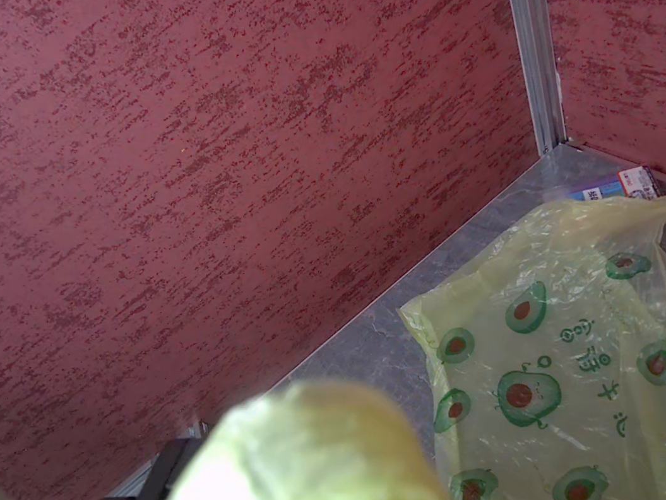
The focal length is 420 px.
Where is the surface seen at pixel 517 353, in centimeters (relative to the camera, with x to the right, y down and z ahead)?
(21.8, 11.3, 48.3)

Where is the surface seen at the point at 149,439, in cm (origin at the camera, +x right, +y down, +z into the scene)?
(-27.6, 26.9, 65.9)

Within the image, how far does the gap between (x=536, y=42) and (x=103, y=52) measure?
1.804ft

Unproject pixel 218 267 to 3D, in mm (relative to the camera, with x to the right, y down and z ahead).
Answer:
(-151, 23, 580)

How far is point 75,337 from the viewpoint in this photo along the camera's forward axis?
54.6 centimetres

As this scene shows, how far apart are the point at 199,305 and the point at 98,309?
0.118m

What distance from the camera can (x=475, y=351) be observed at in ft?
1.671

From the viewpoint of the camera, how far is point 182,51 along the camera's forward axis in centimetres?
45.6

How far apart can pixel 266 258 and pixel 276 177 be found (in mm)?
110

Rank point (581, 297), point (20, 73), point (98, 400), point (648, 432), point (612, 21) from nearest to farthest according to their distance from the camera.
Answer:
point (648, 432) < point (20, 73) < point (581, 297) < point (612, 21) < point (98, 400)

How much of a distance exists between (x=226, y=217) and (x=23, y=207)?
207 mm

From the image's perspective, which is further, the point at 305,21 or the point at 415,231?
the point at 415,231

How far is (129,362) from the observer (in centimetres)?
58.9

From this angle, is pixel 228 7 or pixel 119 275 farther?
pixel 119 275

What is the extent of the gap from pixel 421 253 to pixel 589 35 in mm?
372

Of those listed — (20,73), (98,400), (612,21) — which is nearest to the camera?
(20,73)

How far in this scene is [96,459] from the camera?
25.12 inches

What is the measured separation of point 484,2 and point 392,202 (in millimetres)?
280

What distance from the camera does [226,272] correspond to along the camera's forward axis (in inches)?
23.11

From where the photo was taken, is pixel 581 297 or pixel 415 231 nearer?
pixel 581 297

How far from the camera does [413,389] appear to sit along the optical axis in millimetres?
529

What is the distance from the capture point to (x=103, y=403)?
602 mm

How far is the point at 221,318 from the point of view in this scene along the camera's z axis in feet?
2.021
